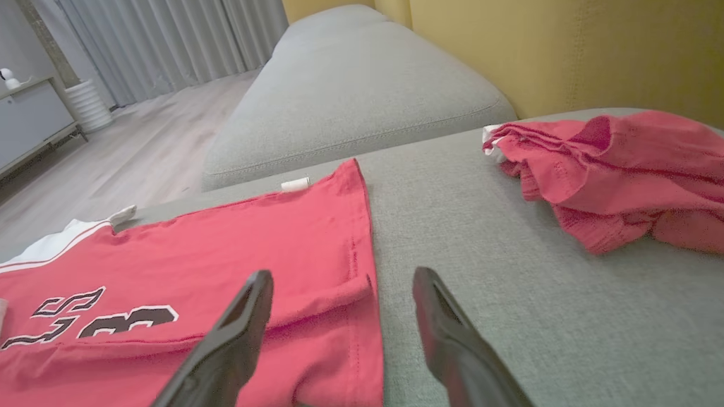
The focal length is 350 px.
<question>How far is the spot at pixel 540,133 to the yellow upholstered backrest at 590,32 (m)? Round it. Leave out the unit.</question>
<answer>0.33</answer>
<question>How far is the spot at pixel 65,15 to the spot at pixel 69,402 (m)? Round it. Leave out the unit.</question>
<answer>4.34</answer>
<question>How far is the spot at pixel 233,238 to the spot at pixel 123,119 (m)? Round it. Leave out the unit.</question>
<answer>3.48</answer>
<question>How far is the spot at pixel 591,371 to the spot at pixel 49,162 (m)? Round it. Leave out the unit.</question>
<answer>3.28</answer>
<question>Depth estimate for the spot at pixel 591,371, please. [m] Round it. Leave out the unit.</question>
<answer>0.16</answer>
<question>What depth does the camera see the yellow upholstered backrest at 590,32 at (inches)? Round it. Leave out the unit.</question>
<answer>19</answer>
